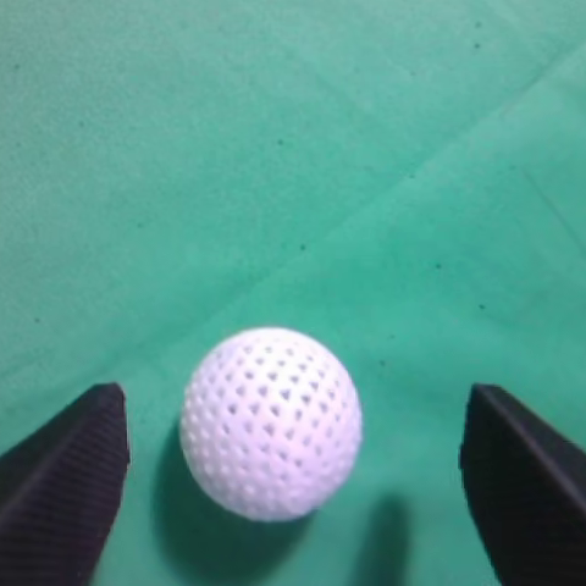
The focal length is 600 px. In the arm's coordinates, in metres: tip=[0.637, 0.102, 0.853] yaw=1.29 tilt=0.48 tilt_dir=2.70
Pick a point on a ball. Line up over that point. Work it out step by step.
Ball: pixel (271, 423)
Going straight down, the gripper lands at: (300, 429)
Gap right in the picture ≈ -0.006 m
Gap up in the picture ≈ 0.001 m
Picture right, in the arm's axes = (cos(yaw), sin(yaw)) = (cos(1.29), sin(1.29)) = (0.277, 0.961)
Picture up, in the arm's axes = (-sin(yaw), cos(yaw)) = (-0.961, 0.277)
Move = gap right · picture right + gap up · picture up = -0.006 · (0.277, 0.961) + 0.001 · (-0.961, 0.277) = (-0.003, -0.005) m
New position = tip + move = (0.637, 0.102) + (-0.003, -0.005) = (0.634, 0.097) m
Distance to move = √((-0.003)² + (-0.005)²) = 0.006 m
Lined up before moving (within 0.02 m)? 0.006 < 0.02, so yes
